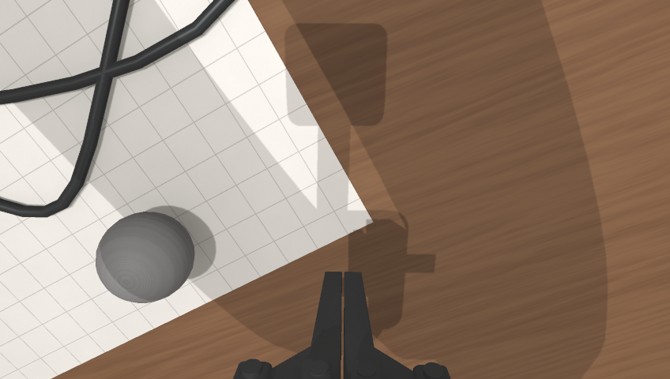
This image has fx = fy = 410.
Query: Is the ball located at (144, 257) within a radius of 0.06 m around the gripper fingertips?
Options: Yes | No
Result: No
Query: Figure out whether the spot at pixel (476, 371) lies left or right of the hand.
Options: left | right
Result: right
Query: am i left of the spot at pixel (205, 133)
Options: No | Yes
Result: No
